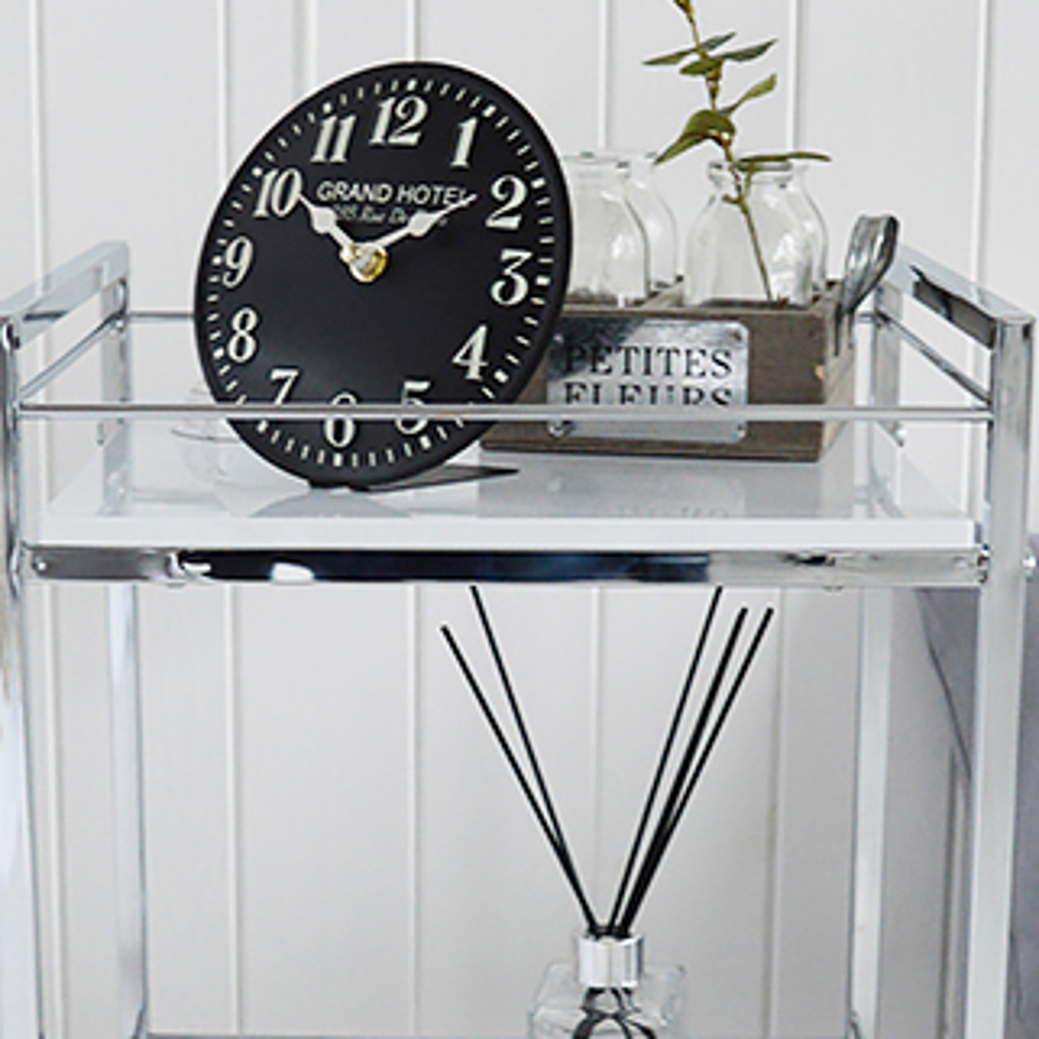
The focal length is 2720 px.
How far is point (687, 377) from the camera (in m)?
1.295
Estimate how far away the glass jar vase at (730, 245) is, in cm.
133.2
